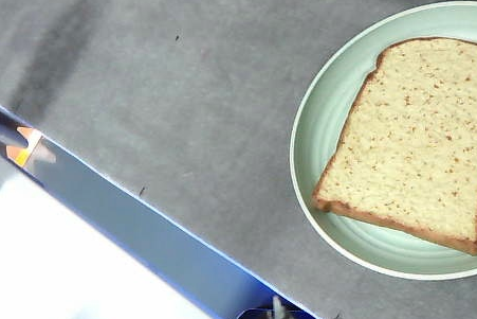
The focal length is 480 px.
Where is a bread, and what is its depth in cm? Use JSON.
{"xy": [429, 130], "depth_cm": 32.1}
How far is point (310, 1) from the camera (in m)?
0.413
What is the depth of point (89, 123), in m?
0.486
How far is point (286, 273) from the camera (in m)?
0.361
